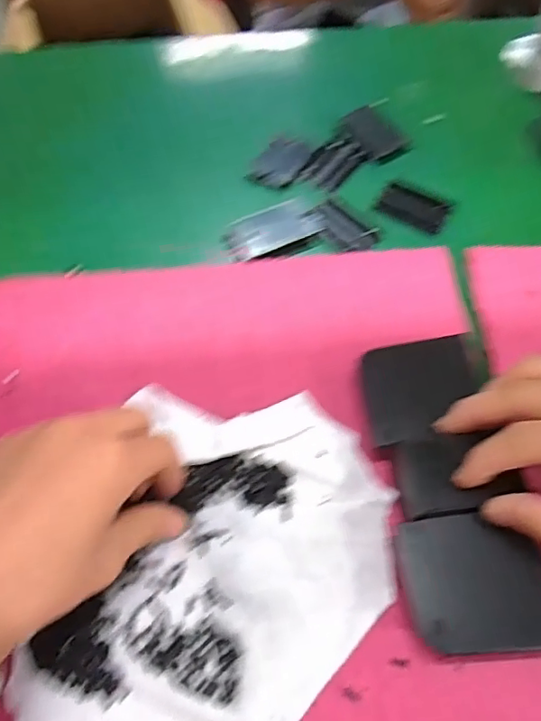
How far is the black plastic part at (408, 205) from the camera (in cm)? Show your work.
Edges: (382, 192), (445, 221)
True size ≈ 5.2 cm
Size in the image = √((445 − 382)² + (221 − 192)²) = 69 px
Focal length ≈ 560 px
Distance from the camera = focal length × true size ÷ size in the image = 560 × 5.2 ÷ 69 = 42.2 cm
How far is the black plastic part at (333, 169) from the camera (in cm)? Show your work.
Edges: (313, 186), (357, 144)
True size ≈ 4.8 cm
Size in the image = √((357 − 313)² + (186 − 144)²) = 61 px
Distance from the camera = focal length × true size ÷ size in the image = 560 × 4.8 ÷ 61 = 44.1 cm
